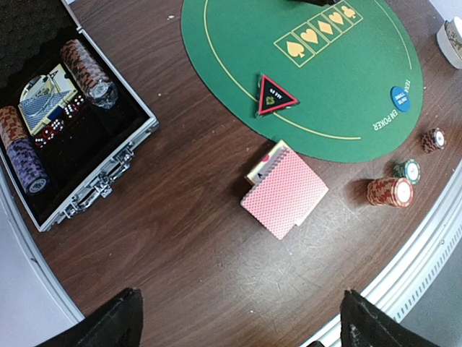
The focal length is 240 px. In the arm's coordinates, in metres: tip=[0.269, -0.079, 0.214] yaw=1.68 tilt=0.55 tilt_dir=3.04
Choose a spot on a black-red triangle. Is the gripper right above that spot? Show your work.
Black-red triangle: at (275, 97)
Going straight down, the gripper lands at: (219, 241)
Offset right in the picture ≈ 0.071 m
Offset up in the picture ≈ 0.187 m
Picture right, in the arm's axes = (cos(yaw), sin(yaw)) = (cos(1.68), sin(1.68)) = (-0.109, 0.994)
Picture up, in the arm's axes = (-sin(yaw), cos(yaw)) = (-0.994, -0.109)
Move = offset right * picture right + offset up * picture up = 0.071 * (-0.109, 0.994) + 0.187 * (-0.994, -0.109) = (-0.194, 0.050) m
Goal = tip + move = (0.269, -0.079) + (-0.194, 0.050) = (0.075, -0.029) m
Length of the move = sqrt((-0.194)^2 + 0.050^2) = 0.200 m
Lined up (within 0.02 m)? 0.200 >= 0.02, so no
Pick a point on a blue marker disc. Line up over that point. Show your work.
Blue marker disc: at (400, 97)
Going straight down, the gripper lands at: (219, 241)
Offset right in the picture ≈ 0.321 m
Offset up in the picture ≈ 0.234 m
Picture right, in the arm's axes = (cos(yaw), sin(yaw)) = (cos(1.68), sin(1.68)) = (-0.109, 0.994)
Picture up, in the arm's axes = (-sin(yaw), cos(yaw)) = (-0.994, -0.109)
Move = offset right * picture right + offset up * picture up = 0.321 * (-0.109, 0.994) + 0.234 * (-0.994, -0.109) = (-0.268, 0.294) m
Goal = tip + move = (0.269, -0.079) + (-0.268, 0.294) = (0.001, 0.215) m
Length of the move = sqrt((-0.268)^2 + 0.294^2) = 0.398 m
Lined up to begin with (within 0.02 m)? 0.398 >= 0.02, so no
